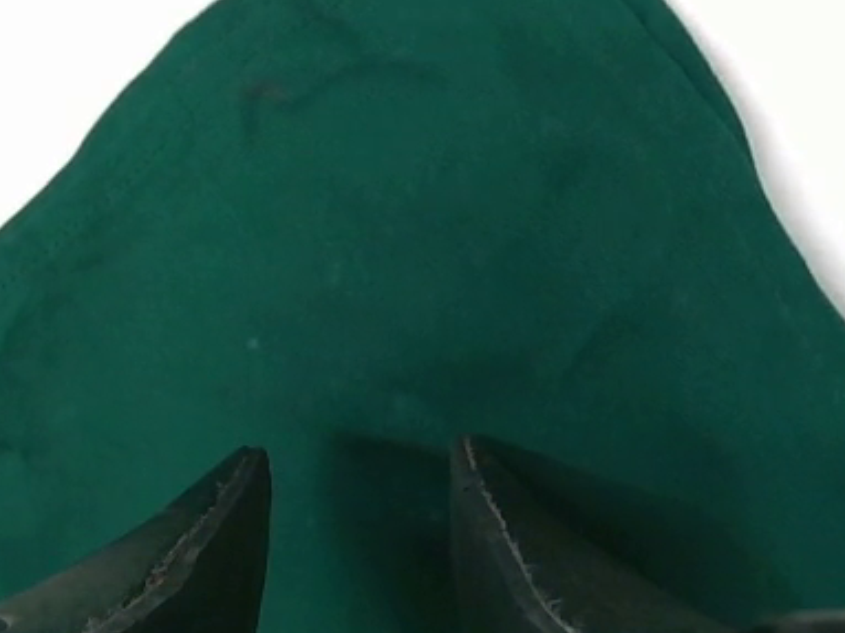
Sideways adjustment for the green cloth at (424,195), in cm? right by 1.1 cm
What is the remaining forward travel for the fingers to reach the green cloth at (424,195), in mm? 33 mm
